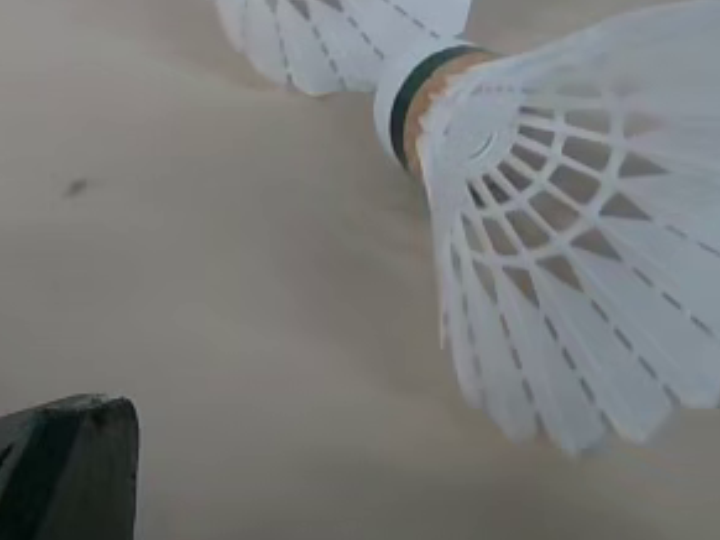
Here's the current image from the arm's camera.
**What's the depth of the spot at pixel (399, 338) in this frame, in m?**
approx. 0.144 m

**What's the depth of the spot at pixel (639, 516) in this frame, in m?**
approx. 0.120 m

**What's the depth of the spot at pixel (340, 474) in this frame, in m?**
approx. 0.125 m

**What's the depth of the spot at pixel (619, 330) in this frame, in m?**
approx. 0.128 m

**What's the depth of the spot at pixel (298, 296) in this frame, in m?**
approx. 0.149 m

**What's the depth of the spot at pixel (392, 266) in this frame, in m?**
approx. 0.154 m

